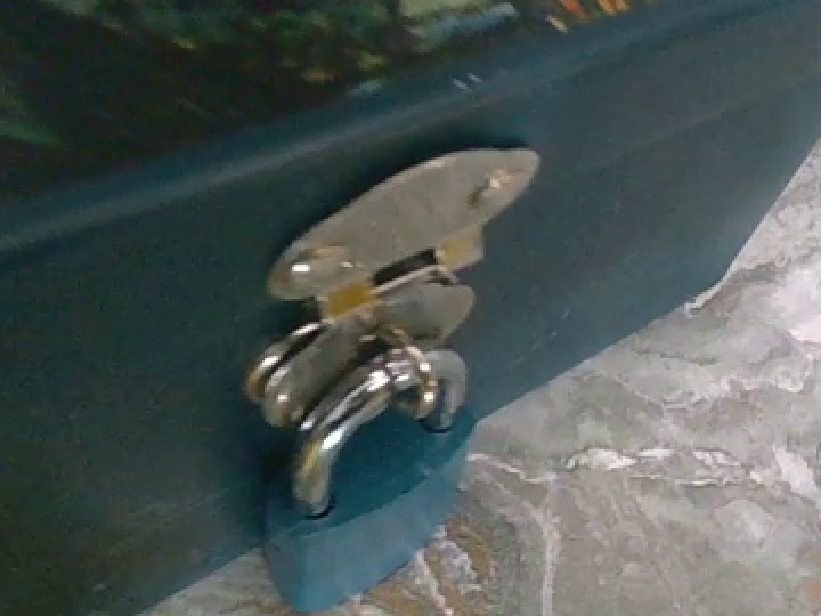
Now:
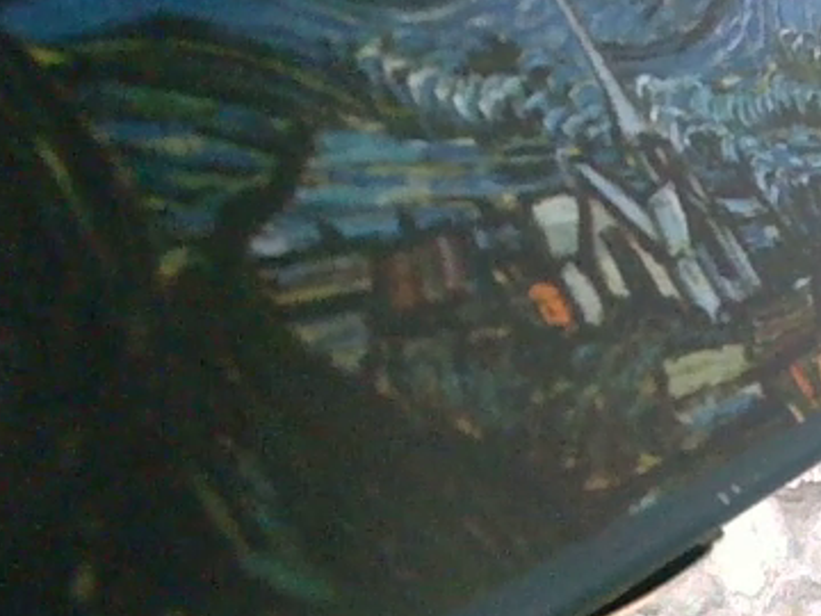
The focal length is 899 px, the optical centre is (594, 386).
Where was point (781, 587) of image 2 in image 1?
out of view
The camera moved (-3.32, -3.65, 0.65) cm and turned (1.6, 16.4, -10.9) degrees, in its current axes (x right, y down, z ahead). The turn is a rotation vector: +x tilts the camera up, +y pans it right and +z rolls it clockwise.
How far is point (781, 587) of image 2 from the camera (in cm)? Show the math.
Match in image 1: out of view, so can't triangulate
Depth by eye: about 16.4 cm
